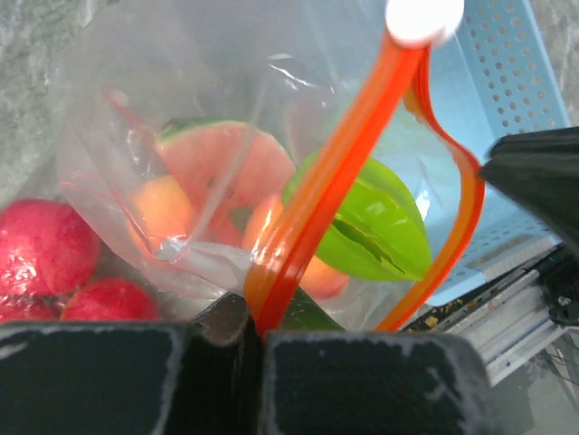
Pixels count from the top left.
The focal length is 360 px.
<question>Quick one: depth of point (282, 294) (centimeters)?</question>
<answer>around 9.0 centimeters</answer>
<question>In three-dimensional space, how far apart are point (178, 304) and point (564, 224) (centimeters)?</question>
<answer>around 28.7 centimeters</answer>
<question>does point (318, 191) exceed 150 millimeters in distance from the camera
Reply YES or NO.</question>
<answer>NO</answer>
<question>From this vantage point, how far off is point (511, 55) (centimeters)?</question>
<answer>around 35.2 centimeters</answer>
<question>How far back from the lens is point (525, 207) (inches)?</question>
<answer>around 5.2 inches</answer>
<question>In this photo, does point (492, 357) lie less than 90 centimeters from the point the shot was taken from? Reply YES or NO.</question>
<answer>YES</answer>
